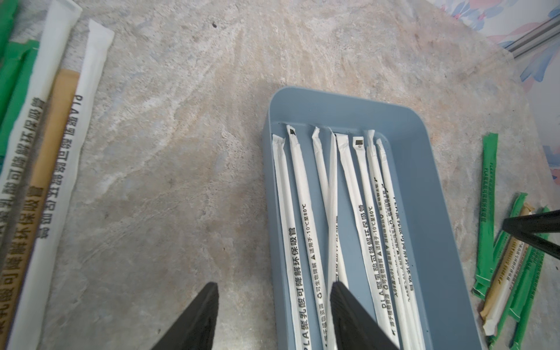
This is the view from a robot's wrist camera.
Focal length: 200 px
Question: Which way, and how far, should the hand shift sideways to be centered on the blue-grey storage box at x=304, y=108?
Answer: Right: 26 millimetres

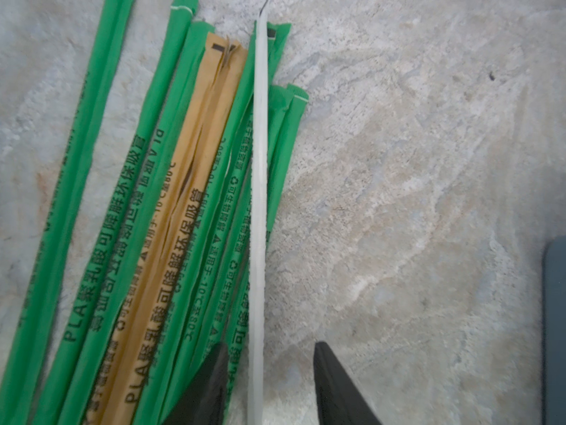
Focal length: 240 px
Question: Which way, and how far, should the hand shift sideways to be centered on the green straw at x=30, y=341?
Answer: Left: 101 millimetres

